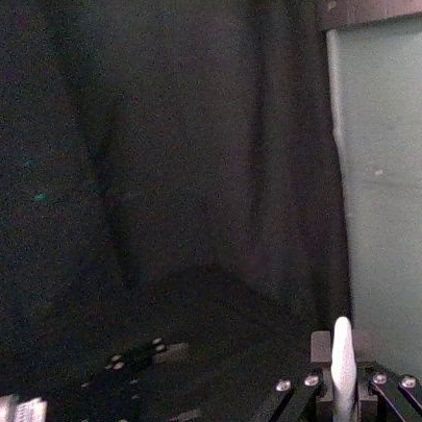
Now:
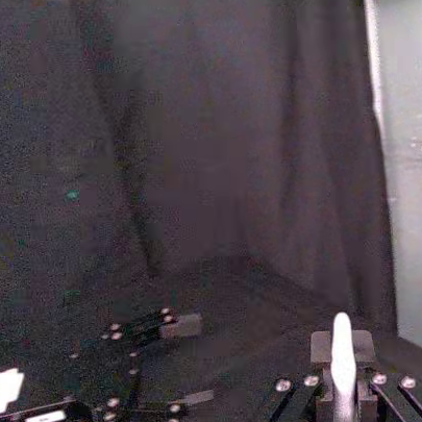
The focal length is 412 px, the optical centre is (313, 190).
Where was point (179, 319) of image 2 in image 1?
[170, 347]
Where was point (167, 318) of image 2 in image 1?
[159, 347]
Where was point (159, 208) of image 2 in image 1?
[135, 226]
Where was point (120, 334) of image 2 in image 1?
[121, 365]
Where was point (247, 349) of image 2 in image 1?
[221, 361]
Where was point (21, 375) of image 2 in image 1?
[44, 404]
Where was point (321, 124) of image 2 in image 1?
[287, 147]
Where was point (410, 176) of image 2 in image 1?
[366, 196]
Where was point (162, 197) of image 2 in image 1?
[137, 215]
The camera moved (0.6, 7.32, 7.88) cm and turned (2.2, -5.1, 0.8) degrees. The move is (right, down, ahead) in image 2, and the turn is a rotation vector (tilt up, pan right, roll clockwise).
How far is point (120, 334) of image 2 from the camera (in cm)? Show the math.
Match in image 1: (121, 365)
Lens distortion: small
With the camera's turn undone = (121, 365) rotated by (-2.2, 5.1, -0.8) degrees = (164, 380)
Shift in y = 380 - 334 = 46 px
Pixels from centre = 380 - 190 = 190 px
Depth = (focal length · move down - pixels from centre · move ahead) / shift = (412 · 7.32 - 190 · 7.88) / 46 = (3015.84 - 1497.2) / 46 = 1518.64 / 46 = 33.0 cm
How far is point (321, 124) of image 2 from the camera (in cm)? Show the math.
Match in image 1: (287, 147)
Lens distortion: small
With the camera's turn undone = (287, 147) rotated by (-2.2, 5.1, -0.8) degrees = (323, 163)
Shift in y = 163 - 124 = 39 px
Pixels from centre = 163 - 190 = -27 px
Depth = (focal length · move down - pixels from centre · move ahead) / shift = (412 · 7.32 - (-27) · 7.88) / 39 = (3015.84 - (-212.76)) / 39 = 3228.6 / 39 = 82.8 cm
